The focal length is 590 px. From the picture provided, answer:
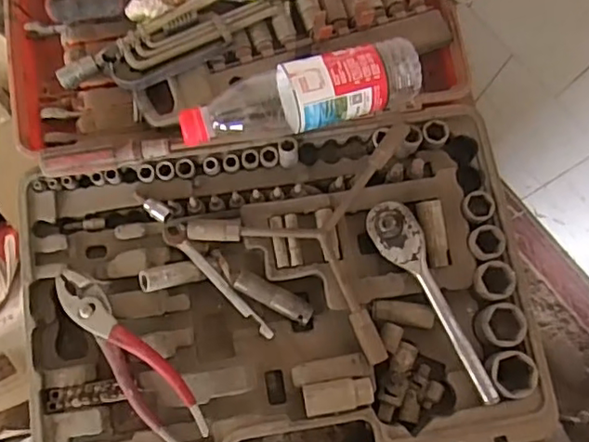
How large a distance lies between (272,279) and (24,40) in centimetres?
36.4

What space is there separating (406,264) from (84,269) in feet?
0.993

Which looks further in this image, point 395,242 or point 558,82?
point 558,82

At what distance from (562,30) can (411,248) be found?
0.486 m

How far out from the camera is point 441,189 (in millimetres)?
585

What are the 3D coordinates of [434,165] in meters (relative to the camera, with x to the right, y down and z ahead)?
(0.142, -0.056, 0.598)

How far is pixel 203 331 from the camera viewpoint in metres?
0.571

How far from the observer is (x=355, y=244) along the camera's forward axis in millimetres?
576

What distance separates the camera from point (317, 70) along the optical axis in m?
0.533

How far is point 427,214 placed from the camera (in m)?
0.565

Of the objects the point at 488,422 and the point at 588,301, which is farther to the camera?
the point at 588,301

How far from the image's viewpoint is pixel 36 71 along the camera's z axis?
627 millimetres

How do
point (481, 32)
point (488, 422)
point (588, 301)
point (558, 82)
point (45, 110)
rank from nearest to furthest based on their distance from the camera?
point (488, 422), point (45, 110), point (558, 82), point (481, 32), point (588, 301)

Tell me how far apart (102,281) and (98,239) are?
0.044m

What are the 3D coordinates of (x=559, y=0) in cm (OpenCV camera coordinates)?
(35.9, -29.9, 80.0)

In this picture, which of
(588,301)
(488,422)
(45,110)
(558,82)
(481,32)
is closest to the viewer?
(488,422)

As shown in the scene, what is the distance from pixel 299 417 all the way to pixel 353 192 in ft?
0.695

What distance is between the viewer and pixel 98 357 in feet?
1.793

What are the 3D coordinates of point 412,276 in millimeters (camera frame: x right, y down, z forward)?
(112, 53, 564)

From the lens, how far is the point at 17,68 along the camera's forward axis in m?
0.594

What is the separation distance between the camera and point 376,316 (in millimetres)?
557

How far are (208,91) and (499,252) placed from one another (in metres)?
0.321

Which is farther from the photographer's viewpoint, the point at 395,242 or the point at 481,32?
the point at 481,32
